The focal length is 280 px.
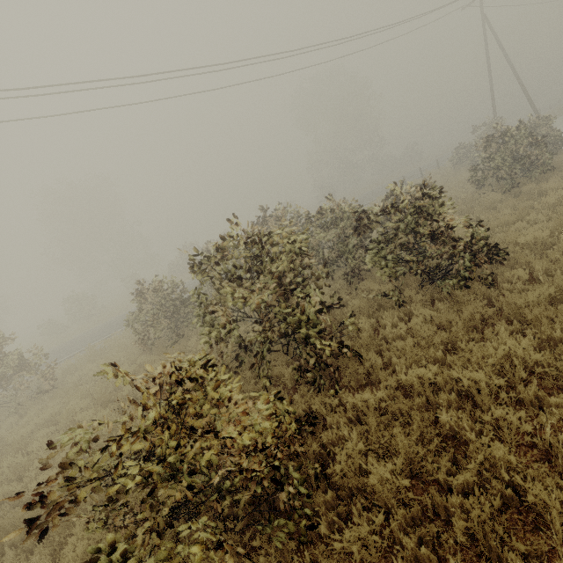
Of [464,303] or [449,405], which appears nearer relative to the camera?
[449,405]

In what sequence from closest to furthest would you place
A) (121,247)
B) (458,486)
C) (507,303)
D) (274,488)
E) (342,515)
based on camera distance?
(458,486) → (342,515) → (274,488) → (507,303) → (121,247)

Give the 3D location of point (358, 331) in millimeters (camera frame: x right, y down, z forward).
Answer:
(1964, 1268, 7184)

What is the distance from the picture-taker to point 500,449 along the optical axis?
10.2 ft

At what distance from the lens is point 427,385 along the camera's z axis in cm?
459

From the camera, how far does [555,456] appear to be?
10.9ft

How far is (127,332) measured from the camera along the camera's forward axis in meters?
16.4

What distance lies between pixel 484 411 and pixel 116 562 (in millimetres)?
4709

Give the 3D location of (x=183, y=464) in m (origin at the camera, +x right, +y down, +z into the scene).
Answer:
(-0.87, 1.62, 2.50)

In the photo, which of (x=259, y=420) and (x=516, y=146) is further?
(x=516, y=146)

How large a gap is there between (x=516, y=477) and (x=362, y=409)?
2119 mm

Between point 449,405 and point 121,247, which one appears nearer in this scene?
point 449,405

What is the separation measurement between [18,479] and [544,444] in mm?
11061

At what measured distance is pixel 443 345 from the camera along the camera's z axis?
18.3 feet

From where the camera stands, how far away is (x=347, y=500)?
12.4 ft

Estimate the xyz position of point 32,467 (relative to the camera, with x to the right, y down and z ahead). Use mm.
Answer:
(-6260, 4670, 7066)

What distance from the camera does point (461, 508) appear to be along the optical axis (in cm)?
307

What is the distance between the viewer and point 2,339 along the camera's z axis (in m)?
12.9

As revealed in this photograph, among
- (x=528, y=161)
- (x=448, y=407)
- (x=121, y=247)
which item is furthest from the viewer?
(x=121, y=247)
